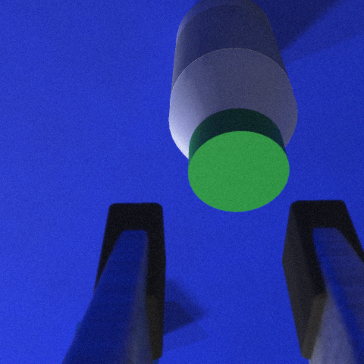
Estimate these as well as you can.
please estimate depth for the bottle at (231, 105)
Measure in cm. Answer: About 14.7cm from the camera.
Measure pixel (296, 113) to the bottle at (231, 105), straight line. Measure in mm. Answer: Roughly 30mm in a straight line.
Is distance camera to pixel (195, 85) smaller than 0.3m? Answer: Yes.
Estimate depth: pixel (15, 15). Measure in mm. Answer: It's roughly 219mm from the lens.
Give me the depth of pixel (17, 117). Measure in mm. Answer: It's roughly 252mm from the lens.
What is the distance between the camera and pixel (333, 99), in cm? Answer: Roughly 24.0cm.
